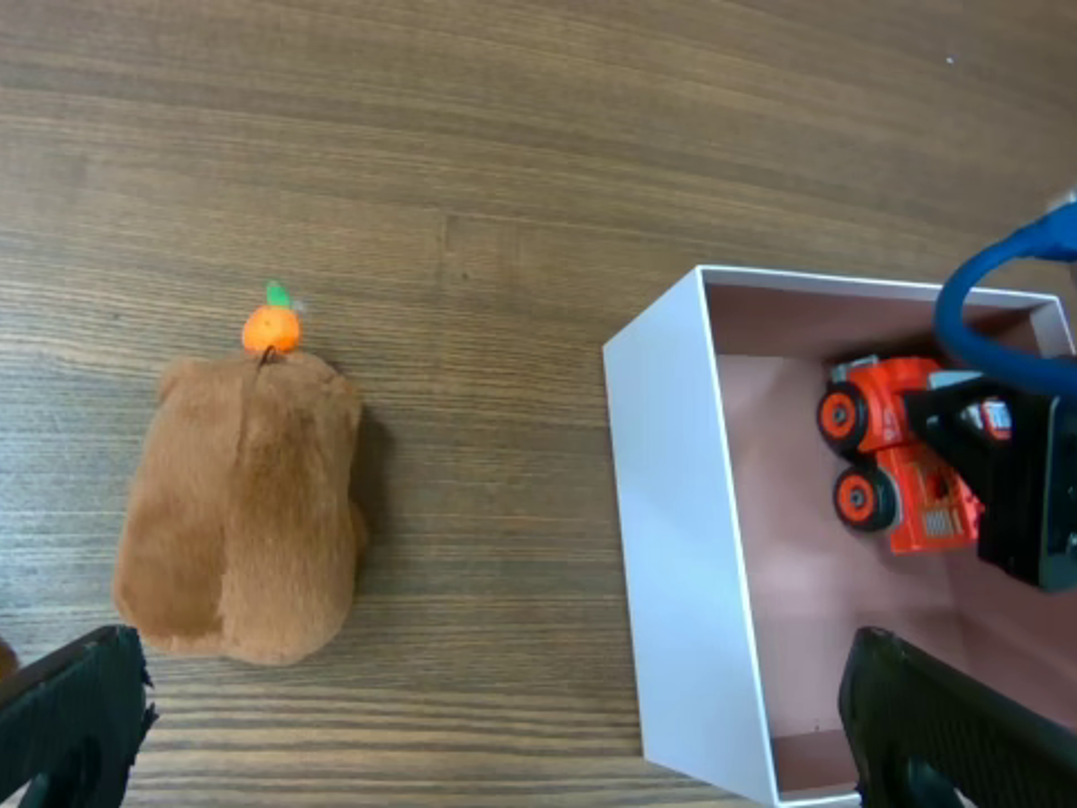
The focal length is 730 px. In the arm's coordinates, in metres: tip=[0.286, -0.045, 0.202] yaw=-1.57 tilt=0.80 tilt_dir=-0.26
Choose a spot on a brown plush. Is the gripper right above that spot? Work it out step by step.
Brown plush: at (243, 535)
Going straight down, the gripper lands at: (355, 644)
Offset right in the picture ≈ -0.042 m
Offset up in the picture ≈ 0.031 m
Picture right, in the arm's axes = (cos(yaw), sin(yaw)) = (cos(-1.57), sin(-1.57)) = (0.001, -1.000)
Picture up, in the arm's axes = (-sin(yaw), cos(yaw)) = (1.000, 0.001)
Move = offset right · picture right + offset up · picture up = -0.042 · (0.001, -1.000) + 0.031 · (1.000, 0.001) = (0.031, 0.042) m
Target = tip + move = (0.286, -0.045) + (0.031, 0.042) = (0.317, -0.003) m
Distance to move = √(0.031² + 0.042²) = 0.052 m
Lined up (within 0.02 m)? 0.052 ≥ 0.02, so no
